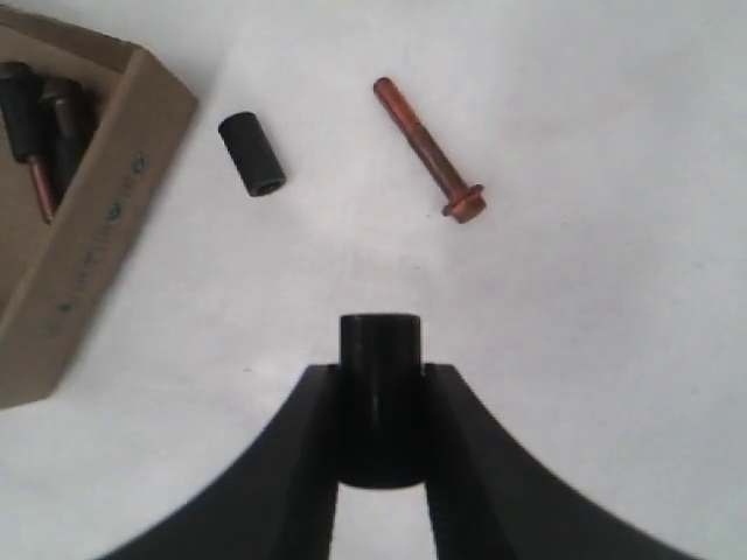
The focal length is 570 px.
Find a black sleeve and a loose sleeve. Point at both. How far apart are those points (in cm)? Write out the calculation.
Black sleeve: at (379, 403), depth ≈ 10.7 cm
Loose sleeve: at (252, 154), depth ≈ 26.2 cm
Gap across the image ≈ 9.2 cm
Depth gap = 26.2 - 10.7 = 15.5 cm
Straight-line distance = sqrt(gap across the image^2 + depth gap^2) = sqrt(9.2^2 + 15.5^2) = 18.0 cm
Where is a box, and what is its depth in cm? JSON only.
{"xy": [95, 245], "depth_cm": 24.9}
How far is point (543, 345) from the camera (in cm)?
26.3
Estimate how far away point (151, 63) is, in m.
0.23
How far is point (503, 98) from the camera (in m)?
0.27
